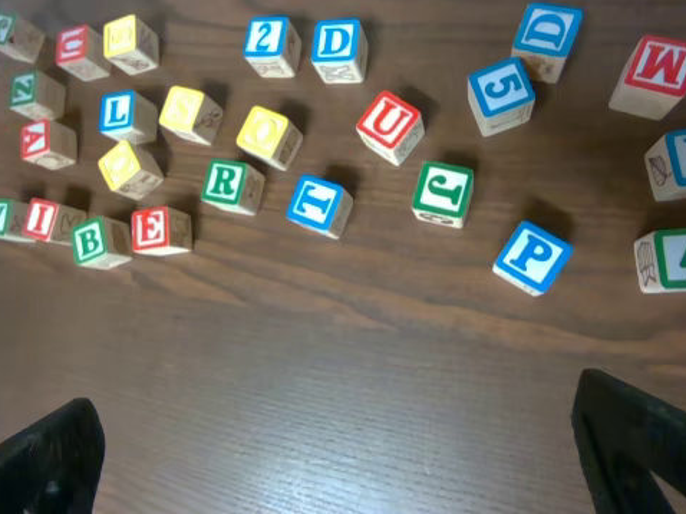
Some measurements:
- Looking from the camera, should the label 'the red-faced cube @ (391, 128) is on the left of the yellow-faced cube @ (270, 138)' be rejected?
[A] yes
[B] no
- [A]
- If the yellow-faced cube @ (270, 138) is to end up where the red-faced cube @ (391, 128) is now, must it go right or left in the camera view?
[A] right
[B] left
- [A]
